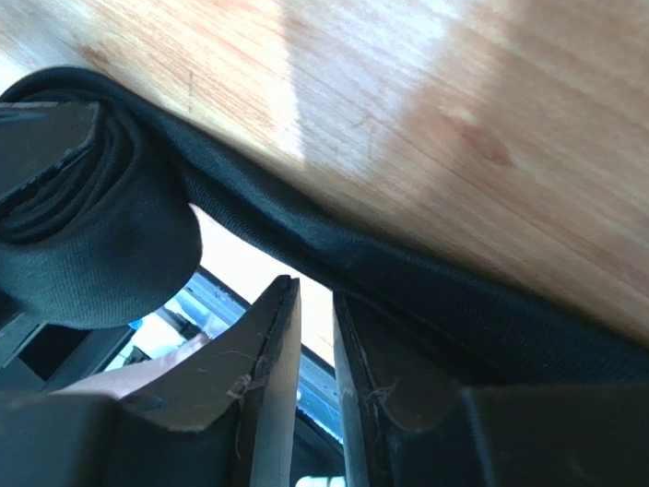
**Can you tell if point <253, 329> is closer to the camera than point <35, 89>? True or false?**
True.

**Would point <72, 302> be farther from the viewpoint than point <244, 404>? True or false?**
True.

**How far into the scene is point <359, 170>, counting from the camera? I need it in centimeters.**
Approximately 9.5 cm.

**How much distance separates the camera from point <616, 119>? I need it in centimeters.**
Approximately 5.1 cm.

**How far is point <583, 7> from where the picture was taken? I need it in centimeters.**
Approximately 4.4 cm.

**Determine the distance from point <35, 89> to point <359, 170>. I need it in centimeters.**
Approximately 10.7 cm.

**I'm wondering how far point <583, 7> is from point <616, 119>. I need it in centimeters.**
Approximately 1.2 cm.

